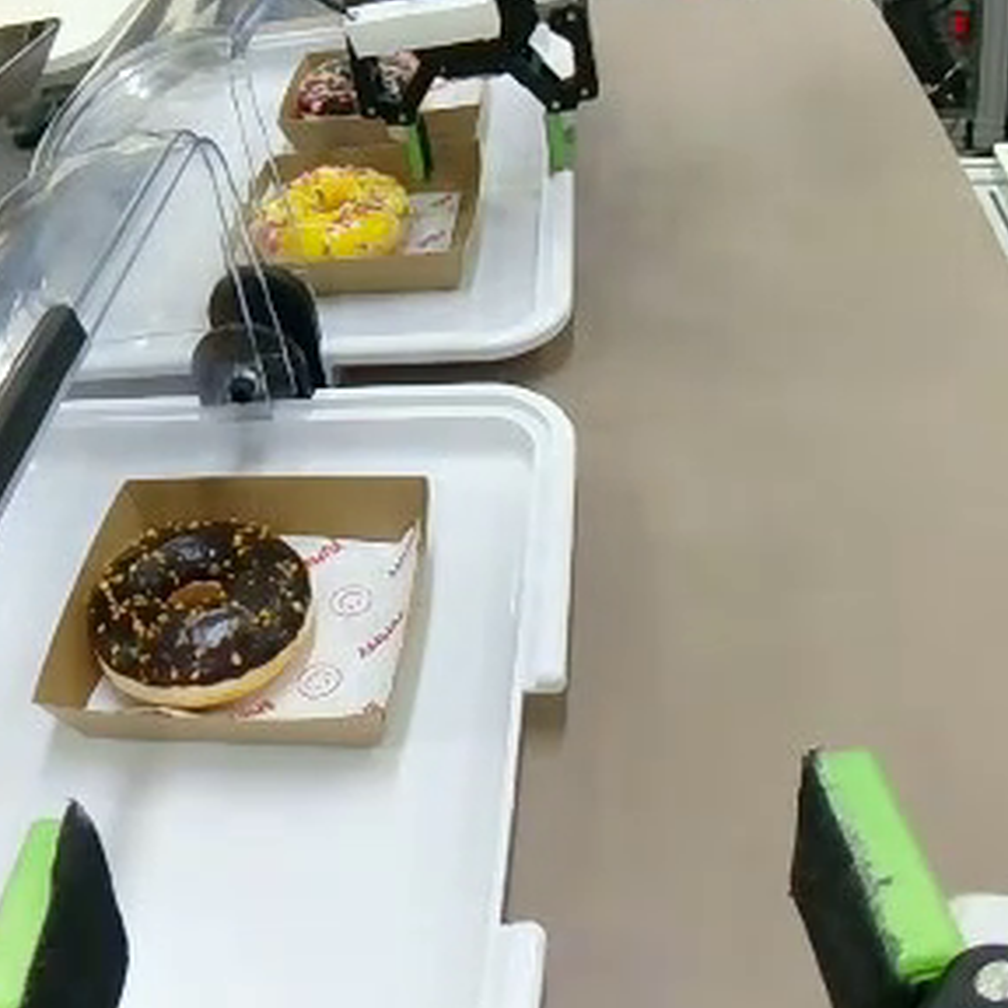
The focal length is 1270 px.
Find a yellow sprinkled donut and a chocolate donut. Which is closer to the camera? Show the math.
Yellow sprinkled donut: pixel (334, 211), depth ≈ 73.7 cm
Chocolate donut: pixel (204, 607), depth ≈ 51.4 cm
Comparison: 51.4 < 73.7
Answer: chocolate donut
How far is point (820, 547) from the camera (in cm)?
51.9
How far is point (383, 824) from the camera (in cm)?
44.4
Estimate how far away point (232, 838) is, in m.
0.449
